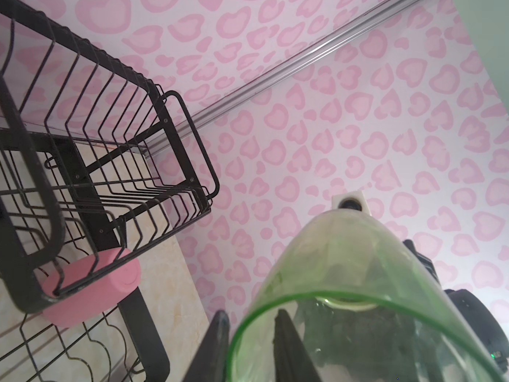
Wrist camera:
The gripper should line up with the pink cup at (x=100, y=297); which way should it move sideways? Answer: Left.
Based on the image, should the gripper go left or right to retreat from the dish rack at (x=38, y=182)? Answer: Right.
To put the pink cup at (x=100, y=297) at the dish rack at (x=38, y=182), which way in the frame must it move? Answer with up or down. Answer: Up.
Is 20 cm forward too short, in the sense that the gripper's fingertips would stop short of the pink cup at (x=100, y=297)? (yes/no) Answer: No.
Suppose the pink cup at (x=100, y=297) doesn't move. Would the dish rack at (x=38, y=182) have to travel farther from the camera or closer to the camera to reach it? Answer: Farther.
